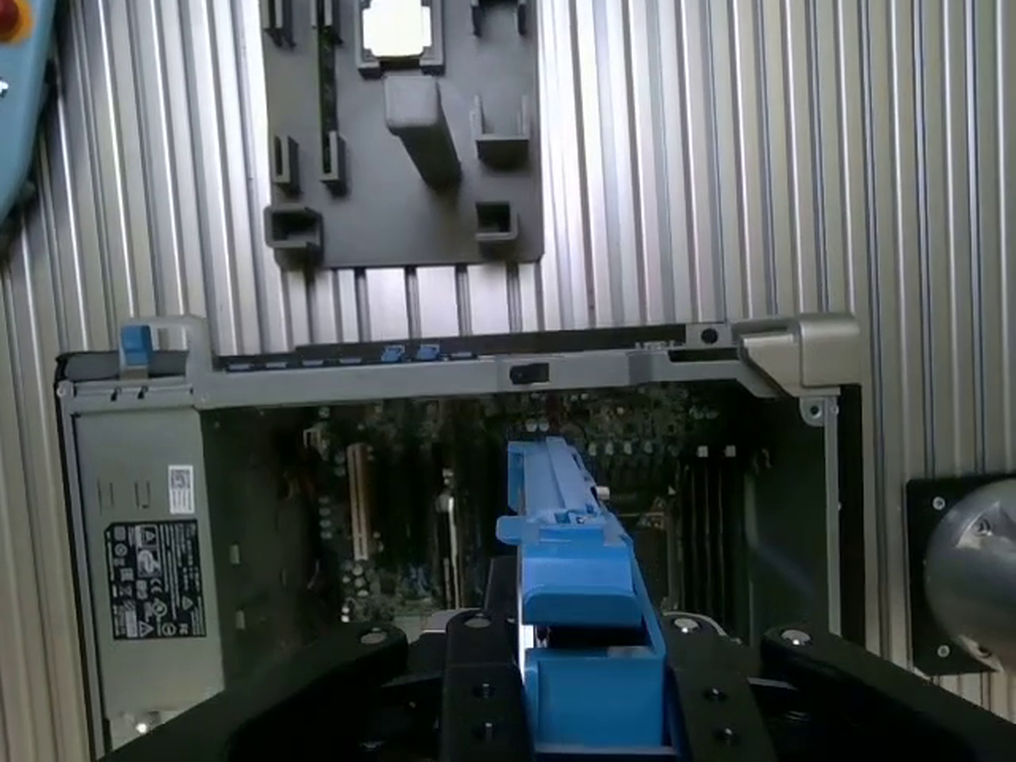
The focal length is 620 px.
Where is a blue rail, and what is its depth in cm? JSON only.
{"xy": [594, 697], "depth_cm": 9.1}
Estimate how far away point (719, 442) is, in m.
0.46
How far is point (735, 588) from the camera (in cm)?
47.2
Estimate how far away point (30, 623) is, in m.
0.50
